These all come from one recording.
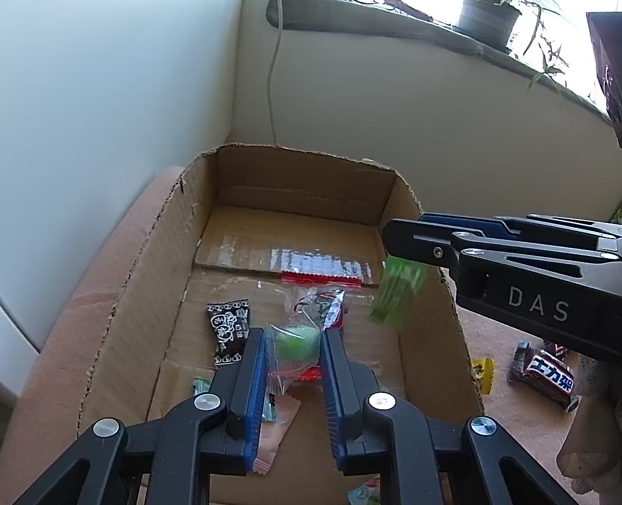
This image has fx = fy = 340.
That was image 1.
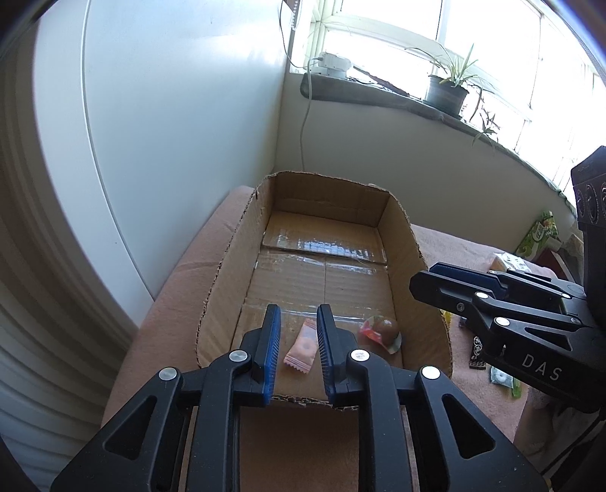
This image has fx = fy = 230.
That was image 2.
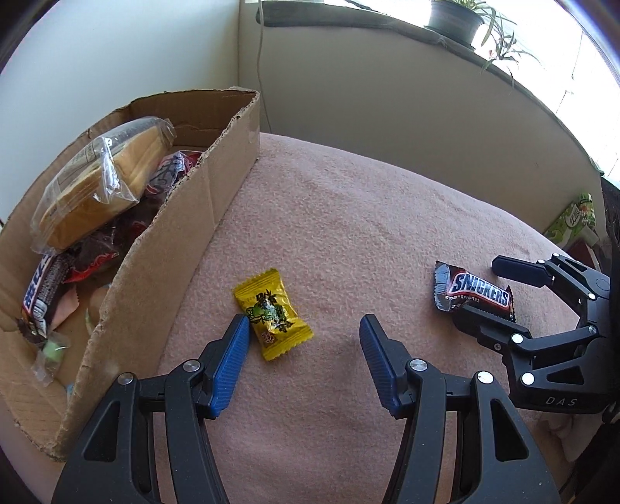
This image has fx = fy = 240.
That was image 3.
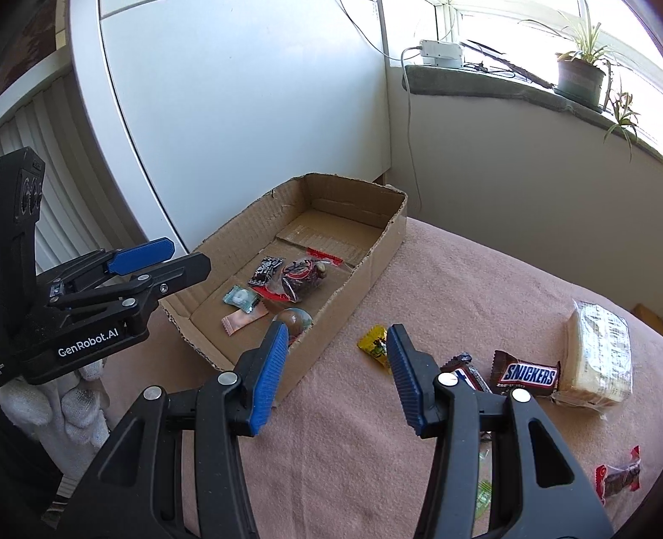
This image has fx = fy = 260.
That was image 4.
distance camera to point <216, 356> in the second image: 6in
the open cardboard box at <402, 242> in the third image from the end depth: 10in
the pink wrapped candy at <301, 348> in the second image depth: 7in
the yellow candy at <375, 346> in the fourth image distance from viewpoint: 9in
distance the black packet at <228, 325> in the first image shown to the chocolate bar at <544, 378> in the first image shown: 9in
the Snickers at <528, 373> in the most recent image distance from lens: 6in
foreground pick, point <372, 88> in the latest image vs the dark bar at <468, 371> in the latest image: the dark bar at <468, 371> in the latest image
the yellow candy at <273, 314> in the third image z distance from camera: 5in
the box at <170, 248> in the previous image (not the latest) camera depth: 4in
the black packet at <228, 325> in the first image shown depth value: 8in
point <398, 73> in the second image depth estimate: 36in
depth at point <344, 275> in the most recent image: 11in
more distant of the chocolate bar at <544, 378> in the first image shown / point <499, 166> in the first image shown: point <499, 166> in the first image shown
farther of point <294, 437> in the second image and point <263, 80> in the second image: point <263, 80> in the second image
